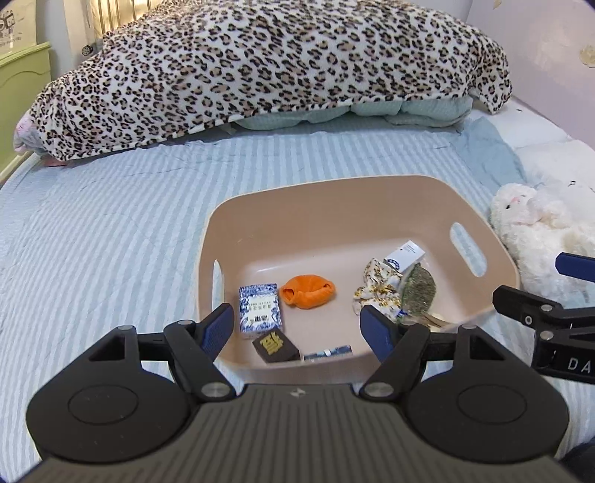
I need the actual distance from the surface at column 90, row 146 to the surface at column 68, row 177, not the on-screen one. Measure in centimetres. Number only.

10.9

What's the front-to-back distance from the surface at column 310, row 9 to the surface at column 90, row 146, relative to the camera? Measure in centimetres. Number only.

8.9

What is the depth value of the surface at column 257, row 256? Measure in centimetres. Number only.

37.0

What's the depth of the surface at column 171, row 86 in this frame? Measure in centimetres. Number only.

51.9

